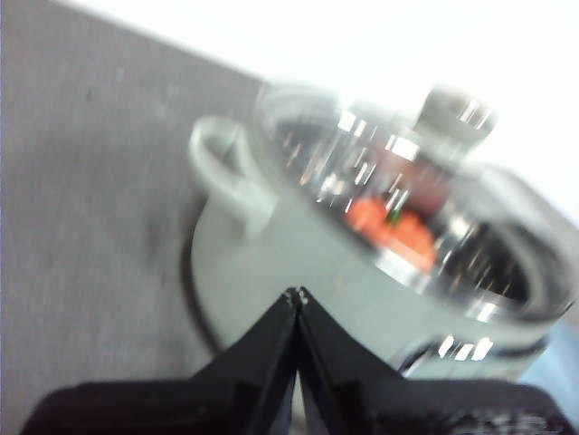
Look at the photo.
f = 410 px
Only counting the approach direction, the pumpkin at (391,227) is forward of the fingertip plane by 18.2 cm.
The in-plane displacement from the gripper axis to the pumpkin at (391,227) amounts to 7.4 cm to the right and 4.8 cm down.
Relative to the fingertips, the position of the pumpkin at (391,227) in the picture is higher.
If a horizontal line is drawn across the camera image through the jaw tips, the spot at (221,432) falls below it.
